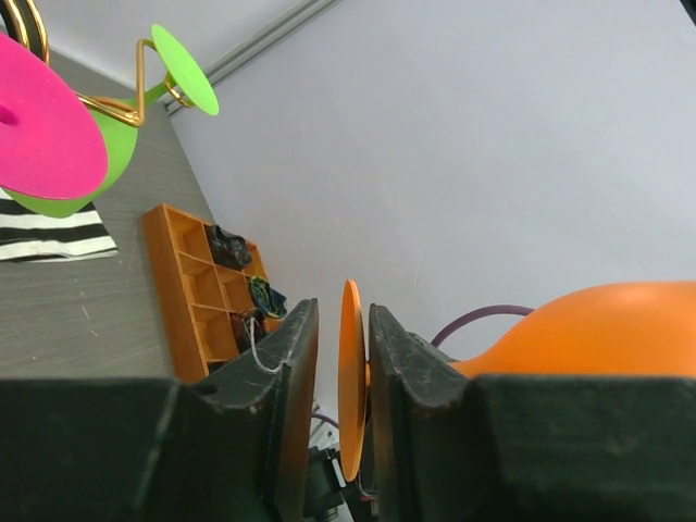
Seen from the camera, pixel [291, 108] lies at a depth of 891 mm.
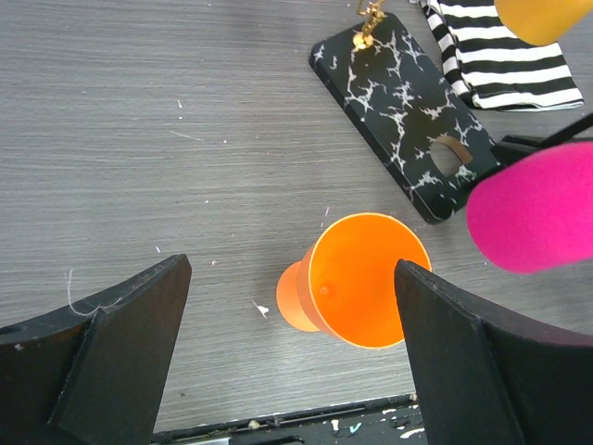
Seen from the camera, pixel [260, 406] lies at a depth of 346 mm.
